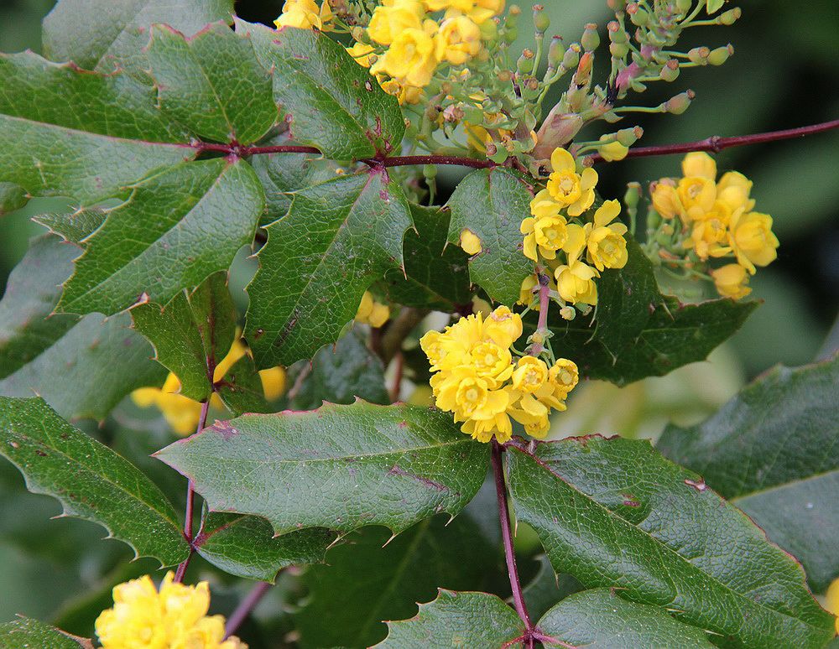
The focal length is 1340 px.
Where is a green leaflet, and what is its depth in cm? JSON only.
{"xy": [335, 467], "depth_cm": 24.1}
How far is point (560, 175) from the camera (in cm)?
24.2
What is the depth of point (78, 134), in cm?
24.8
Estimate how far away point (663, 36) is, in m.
0.240
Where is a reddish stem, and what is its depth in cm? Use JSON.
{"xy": [509, 542], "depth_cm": 26.2}
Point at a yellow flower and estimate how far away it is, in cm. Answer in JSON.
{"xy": [607, 238], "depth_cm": 24.7}
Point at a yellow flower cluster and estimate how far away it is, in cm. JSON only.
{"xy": [571, 234], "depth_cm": 24.3}
